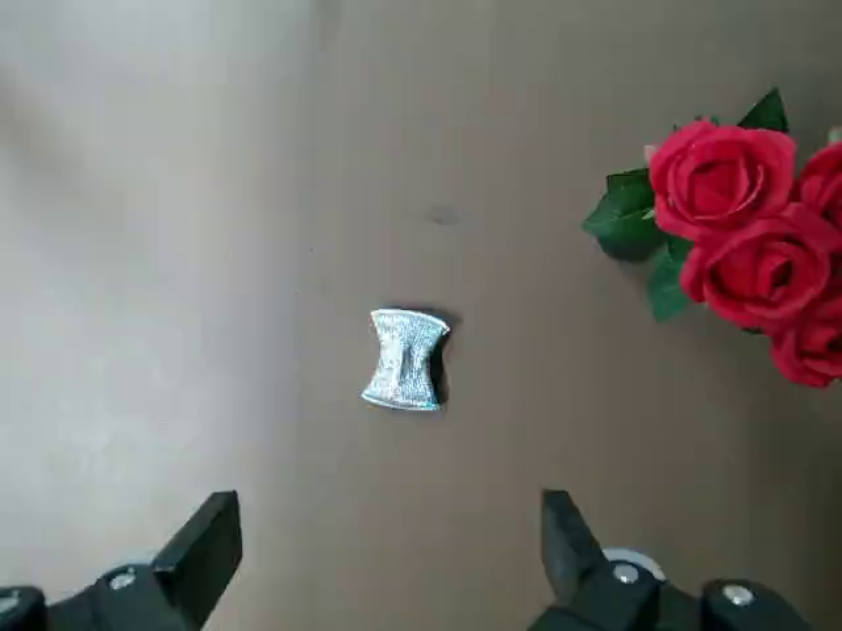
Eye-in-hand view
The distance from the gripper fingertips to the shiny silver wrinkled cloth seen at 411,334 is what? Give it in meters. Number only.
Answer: 0.438
